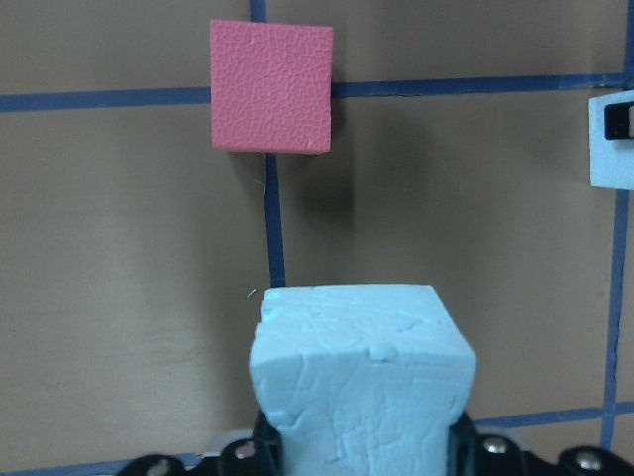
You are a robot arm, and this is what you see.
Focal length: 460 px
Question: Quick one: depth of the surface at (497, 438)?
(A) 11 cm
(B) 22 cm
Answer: (A) 11 cm

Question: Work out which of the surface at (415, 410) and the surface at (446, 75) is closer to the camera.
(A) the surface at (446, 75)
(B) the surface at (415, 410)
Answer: (B) the surface at (415, 410)

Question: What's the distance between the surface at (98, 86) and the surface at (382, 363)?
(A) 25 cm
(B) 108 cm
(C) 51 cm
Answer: (A) 25 cm

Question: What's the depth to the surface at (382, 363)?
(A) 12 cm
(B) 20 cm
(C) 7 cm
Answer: (A) 12 cm

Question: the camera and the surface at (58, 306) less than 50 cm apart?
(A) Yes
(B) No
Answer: (A) Yes

